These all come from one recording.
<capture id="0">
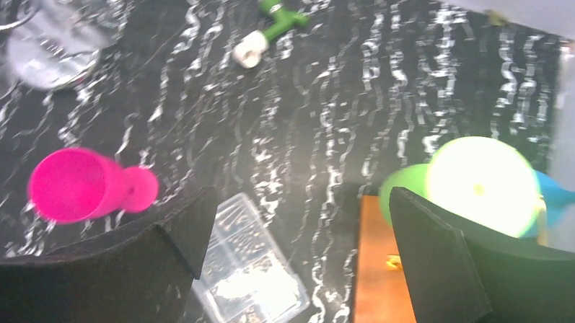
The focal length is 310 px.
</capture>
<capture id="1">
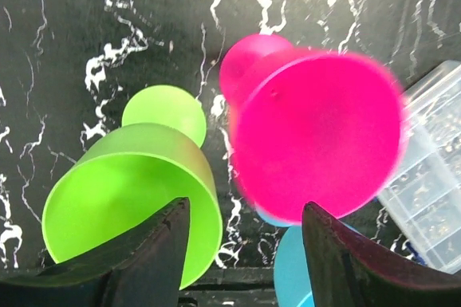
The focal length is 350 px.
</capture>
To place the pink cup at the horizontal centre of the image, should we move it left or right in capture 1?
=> Left.
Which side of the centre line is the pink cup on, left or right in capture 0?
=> Left.
